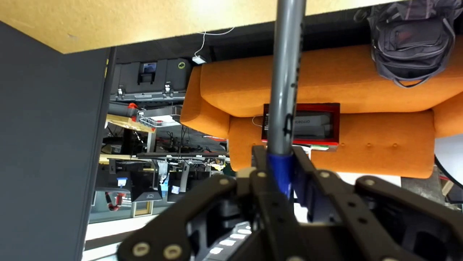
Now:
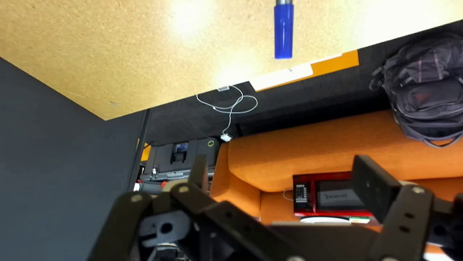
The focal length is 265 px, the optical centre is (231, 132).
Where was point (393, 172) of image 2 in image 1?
[356, 106]
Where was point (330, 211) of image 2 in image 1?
[295, 139]
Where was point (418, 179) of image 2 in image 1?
[376, 112]
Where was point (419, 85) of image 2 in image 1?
[404, 23]
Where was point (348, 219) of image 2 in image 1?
[309, 146]
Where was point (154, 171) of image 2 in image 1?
[120, 91]
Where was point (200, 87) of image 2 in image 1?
[183, 28]
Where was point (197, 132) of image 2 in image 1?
[166, 51]
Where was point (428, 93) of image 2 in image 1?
[411, 33]
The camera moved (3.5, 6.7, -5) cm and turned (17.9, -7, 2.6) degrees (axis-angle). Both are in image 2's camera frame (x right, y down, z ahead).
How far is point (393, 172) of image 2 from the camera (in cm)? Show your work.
Match in image 1: (356, 106)
Lens distortion: small
Without the rotation = (356, 106) rotated by (-17.9, 7, -2.6) degrees = (401, 184)
Shift in y = 184 - 172 = 12 px
Pixels from centre = 184 - 132 = 52 px
Depth = (focal length * move down - pixels from centre * move ahead) / shift = (265 * 6.7 - 52 * (-5)) / 12 = (1775.5 - (-260)) / 12 = 2035.5 / 12 = 169.6 cm
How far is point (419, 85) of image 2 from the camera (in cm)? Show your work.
Match in image 1: (404, 23)
Lens distortion: small
Without the rotation = (404, 23) rotated by (-17.9, 7, -2.6) degrees = (434, 98)
Shift in x = 434 - 419 = 15 px
Pixels from centre = 434 - 231 = 203 px
Depth = (focal length * move right - pixels from centre * move ahead) / shift = (265 * 3.5 - 203 * (-5)) / 15 = (927.5 - (-1015)) / 15 = 1942.5 / 15 = 129.5 cm
